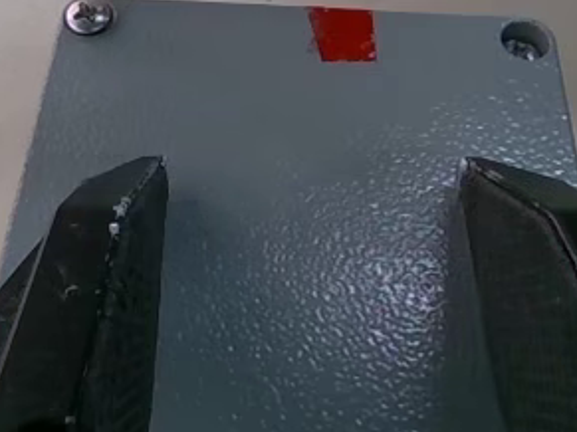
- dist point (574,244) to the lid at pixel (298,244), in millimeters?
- about 38 millimeters
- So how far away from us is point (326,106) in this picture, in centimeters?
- about 11.1 centimeters
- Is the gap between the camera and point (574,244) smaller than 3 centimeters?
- no
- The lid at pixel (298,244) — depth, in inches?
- about 4.0 inches
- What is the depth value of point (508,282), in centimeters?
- about 8.4 centimeters
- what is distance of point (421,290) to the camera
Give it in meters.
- about 0.098 meters
